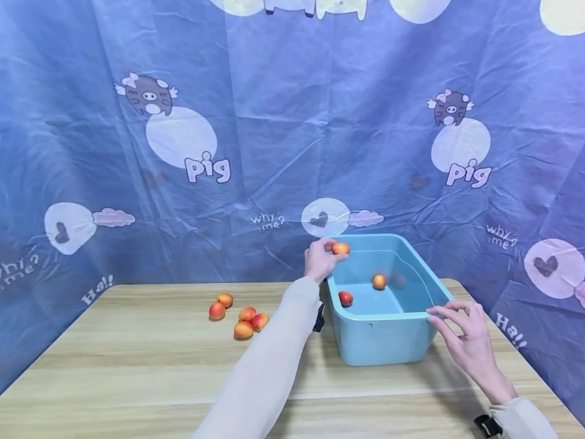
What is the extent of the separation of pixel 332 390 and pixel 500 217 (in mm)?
570

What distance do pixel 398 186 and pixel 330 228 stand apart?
208mm

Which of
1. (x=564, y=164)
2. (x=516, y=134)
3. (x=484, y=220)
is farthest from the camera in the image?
(x=484, y=220)

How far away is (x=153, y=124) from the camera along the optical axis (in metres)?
0.59

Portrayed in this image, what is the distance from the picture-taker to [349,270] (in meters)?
0.76

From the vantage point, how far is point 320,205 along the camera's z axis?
0.71 metres

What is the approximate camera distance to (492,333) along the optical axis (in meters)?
0.62

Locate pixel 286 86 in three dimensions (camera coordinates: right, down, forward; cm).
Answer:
(-1.0, -29.4, 56.7)

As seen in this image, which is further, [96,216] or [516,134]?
[96,216]

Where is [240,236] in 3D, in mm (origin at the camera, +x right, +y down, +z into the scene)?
(-134, 47, 747)

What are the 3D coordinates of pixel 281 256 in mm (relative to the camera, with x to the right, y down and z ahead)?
(-28, 112, 787)

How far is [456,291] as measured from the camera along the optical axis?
0.77 meters

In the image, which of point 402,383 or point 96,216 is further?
point 96,216

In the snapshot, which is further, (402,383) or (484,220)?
(484,220)

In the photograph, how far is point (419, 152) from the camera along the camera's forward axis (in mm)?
627

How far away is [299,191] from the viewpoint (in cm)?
68.1

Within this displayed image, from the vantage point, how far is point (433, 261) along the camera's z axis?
2.611ft

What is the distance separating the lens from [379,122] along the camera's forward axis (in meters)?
0.60

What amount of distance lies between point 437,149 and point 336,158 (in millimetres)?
233

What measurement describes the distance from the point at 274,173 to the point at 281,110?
0.15 meters

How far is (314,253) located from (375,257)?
245mm

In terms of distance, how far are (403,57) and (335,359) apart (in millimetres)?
685

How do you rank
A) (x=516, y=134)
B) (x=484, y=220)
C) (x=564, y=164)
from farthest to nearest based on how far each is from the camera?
(x=484, y=220) > (x=516, y=134) > (x=564, y=164)
